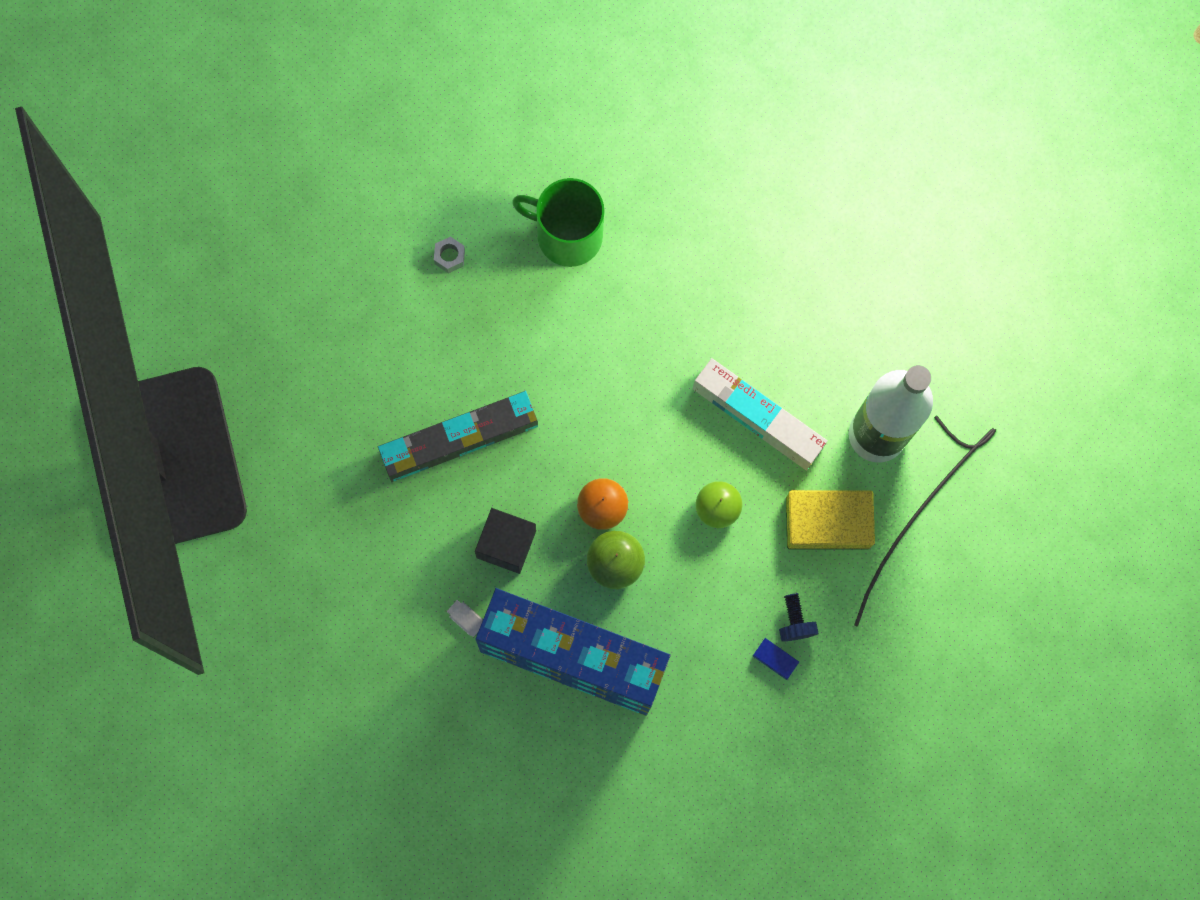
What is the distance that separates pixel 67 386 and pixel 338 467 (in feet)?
1.212

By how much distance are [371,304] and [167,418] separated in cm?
30.2

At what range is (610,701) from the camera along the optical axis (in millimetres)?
2468

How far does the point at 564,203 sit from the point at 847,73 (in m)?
0.428

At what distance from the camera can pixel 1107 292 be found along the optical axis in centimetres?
260.5

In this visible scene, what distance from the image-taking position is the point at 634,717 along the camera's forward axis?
8.129 ft

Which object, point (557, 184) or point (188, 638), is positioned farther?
point (557, 184)

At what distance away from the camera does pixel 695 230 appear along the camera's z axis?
261.3 centimetres

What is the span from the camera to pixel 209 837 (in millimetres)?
2437

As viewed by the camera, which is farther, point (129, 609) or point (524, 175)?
point (524, 175)

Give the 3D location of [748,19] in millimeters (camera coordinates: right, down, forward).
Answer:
(202, -586, 2677)

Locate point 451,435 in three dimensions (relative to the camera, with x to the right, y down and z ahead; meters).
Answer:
(-0.190, -0.019, 2.509)

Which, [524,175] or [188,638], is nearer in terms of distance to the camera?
[188,638]

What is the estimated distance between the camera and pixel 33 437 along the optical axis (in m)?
2.538

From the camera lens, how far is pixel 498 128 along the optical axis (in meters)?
2.637

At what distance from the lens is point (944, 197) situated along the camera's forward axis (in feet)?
8.624

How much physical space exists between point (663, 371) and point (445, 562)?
378mm
